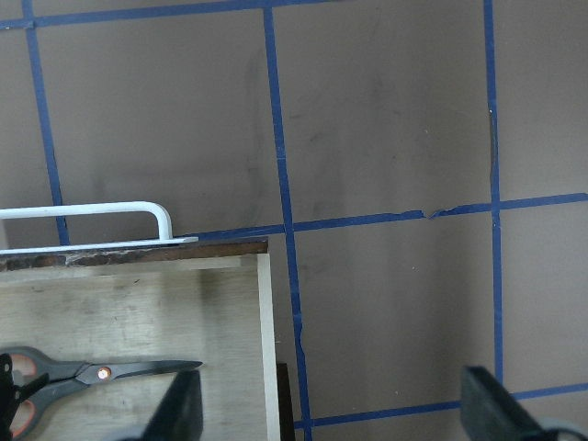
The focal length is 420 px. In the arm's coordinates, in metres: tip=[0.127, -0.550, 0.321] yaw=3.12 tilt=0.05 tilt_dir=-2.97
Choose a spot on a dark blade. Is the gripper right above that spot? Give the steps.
Dark blade: pixel (96, 372)
Where the gripper would land: (292, 248)
Offset right in the picture ≈ -0.171 m
Offset up in the picture ≈ -0.084 m
Picture right, in the arm's axes = (cos(yaw), sin(yaw)) = (cos(3.12), sin(3.12)) = (-1.000, 0.022)
Picture up, in the arm's axes = (-sin(yaw), cos(yaw)) = (-0.022, -1.000)
Move = offset right × picture right + offset up × picture up = -0.171 × (-1.000, 0.022) + (-0.084) × (-0.022, -1.000) = (0.173, 0.080) m
Target = tip + move = (0.127, -0.550) + (0.173, 0.080) = (0.300, -0.470) m
Distance to move = √(0.173² + 0.080²) = 0.191 m
Lined up (within 0.02 m)? 0.191 ≥ 0.02, so no
